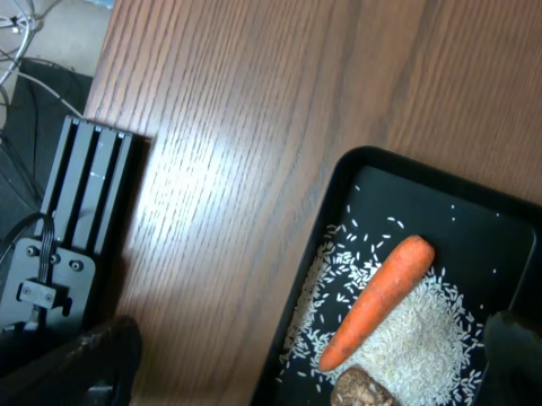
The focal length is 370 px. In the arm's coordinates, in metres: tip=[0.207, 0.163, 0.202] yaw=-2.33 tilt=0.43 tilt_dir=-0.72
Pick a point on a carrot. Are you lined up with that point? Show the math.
Carrot: at (394, 281)
Where the gripper would land: (316, 239)
Offset right in the image ≈ 0.061 m
Offset up in the image ≈ -0.031 m
Image right, in the arm's axes = (cos(yaw), sin(yaw)) = (cos(-2.33), sin(-2.33)) = (-0.688, -0.725)
Image up, in the arm's axes = (-sin(yaw), cos(yaw)) = (0.725, -0.688)
Move = offset right * image right + offset up * image up = 0.061 * (-0.688, -0.725) + (-0.031) * (0.725, -0.688) = (-0.064, -0.023) m
New position = tip + move = (0.207, 0.163) + (-0.064, -0.023) = (0.143, 0.140) m
Length of the move = sqrt((-0.064)^2 + (-0.023)^2) = 0.068 m
Lined up (within 0.02 m)? 0.068 >= 0.02, so no
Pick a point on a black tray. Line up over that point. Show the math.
Black tray: at (507, 243)
Where the gripper would land: (316, 239)
Offset right in the image ≈ 0.156 m
Offset up in the image ≈ -0.002 m
Image right, in the arm's axes = (cos(yaw), sin(yaw)) = (cos(-2.33), sin(-2.33)) = (-0.688, -0.725)
Image up, in the arm's axes = (-sin(yaw), cos(yaw)) = (0.725, -0.688)
Move = offset right * image right + offset up * image up = 0.156 * (-0.688, -0.725) + (-0.002) * (0.725, -0.688) = (-0.109, -0.112) m
New position = tip + move = (0.207, 0.163) + (-0.109, -0.112) = (0.098, 0.051) m
Length of the move = sqrt((-0.109)^2 + (-0.112)^2) = 0.156 m
Lined up before the move (within 0.02 m)? 0.156 >= 0.02, so no
